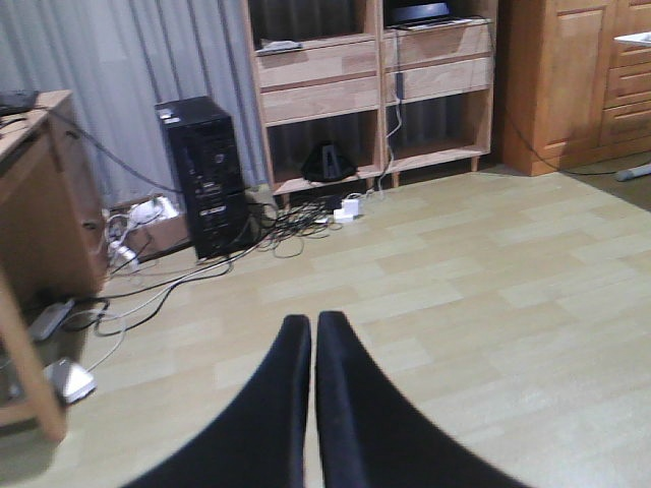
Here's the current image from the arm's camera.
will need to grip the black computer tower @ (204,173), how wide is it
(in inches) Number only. 10
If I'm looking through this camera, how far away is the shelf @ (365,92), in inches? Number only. 93
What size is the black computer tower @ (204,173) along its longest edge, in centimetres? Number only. 70
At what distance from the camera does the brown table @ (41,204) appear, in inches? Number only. 71
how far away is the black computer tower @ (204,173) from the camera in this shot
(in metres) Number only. 2.00
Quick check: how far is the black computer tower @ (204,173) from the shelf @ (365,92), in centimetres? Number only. 87
